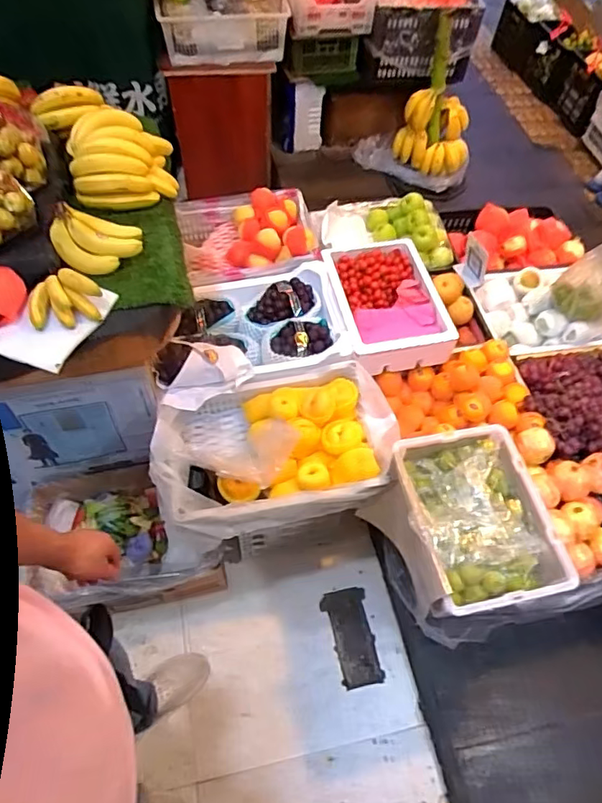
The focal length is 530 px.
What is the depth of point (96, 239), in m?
0.972
